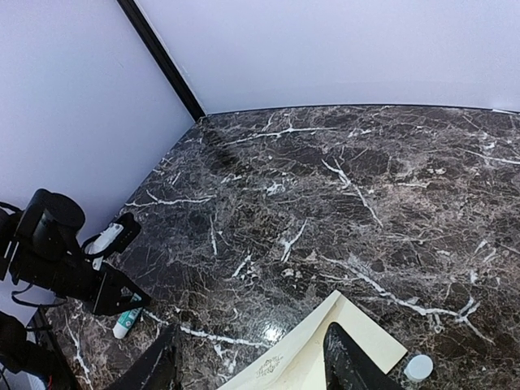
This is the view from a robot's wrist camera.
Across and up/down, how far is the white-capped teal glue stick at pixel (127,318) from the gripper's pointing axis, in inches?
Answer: Left by 7.5 inches, then down by 9.5 inches
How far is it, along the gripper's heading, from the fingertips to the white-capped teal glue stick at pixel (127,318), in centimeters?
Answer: 18.7 centimeters
